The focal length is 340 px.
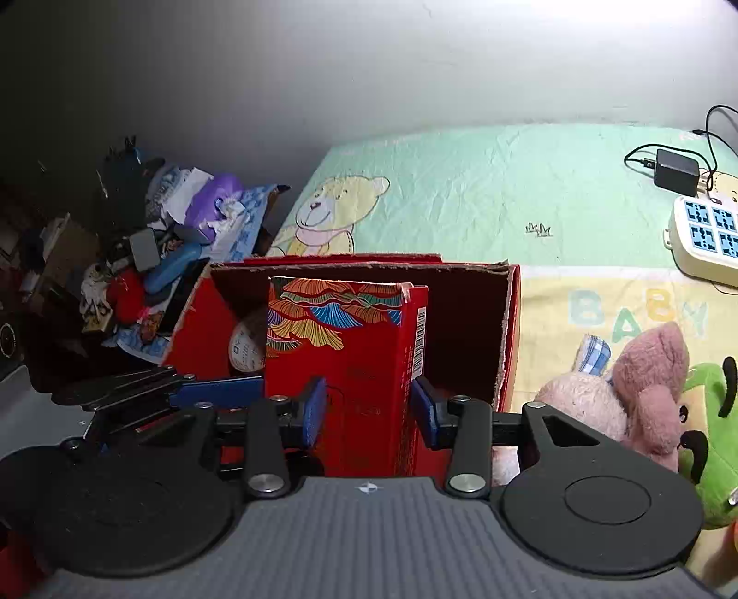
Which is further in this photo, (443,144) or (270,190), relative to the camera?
(270,190)

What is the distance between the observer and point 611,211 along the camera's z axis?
333 mm

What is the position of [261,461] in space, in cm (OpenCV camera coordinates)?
(-2.2, 3.3, 6.2)

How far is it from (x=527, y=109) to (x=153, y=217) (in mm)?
757

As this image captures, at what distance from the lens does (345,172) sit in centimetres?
57.2

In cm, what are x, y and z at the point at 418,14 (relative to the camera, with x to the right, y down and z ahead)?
(7.1, -41.7, 37.1)

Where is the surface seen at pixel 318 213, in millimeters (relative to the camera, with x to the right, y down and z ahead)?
(-82, -137, 535)

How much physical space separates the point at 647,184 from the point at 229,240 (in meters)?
0.703

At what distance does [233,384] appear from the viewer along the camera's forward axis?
0.552 feet

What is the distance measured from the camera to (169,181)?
66.4 centimetres

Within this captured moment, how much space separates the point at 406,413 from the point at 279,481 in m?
0.082

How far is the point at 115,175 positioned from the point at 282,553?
115.8cm

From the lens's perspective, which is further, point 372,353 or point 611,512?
point 372,353

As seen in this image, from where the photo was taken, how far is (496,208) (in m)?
0.403

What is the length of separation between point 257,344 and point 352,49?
0.477m

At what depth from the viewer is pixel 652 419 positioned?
14.6cm

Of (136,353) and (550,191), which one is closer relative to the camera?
(550,191)

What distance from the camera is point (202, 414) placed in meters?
0.082

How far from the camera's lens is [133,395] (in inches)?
5.67

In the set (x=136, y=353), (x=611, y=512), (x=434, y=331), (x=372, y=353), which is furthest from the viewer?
(x=136, y=353)

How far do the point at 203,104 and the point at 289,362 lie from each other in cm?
73.5

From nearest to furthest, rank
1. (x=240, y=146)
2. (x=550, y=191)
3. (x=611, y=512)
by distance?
(x=611, y=512) → (x=550, y=191) → (x=240, y=146)

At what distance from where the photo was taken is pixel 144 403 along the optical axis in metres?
0.148
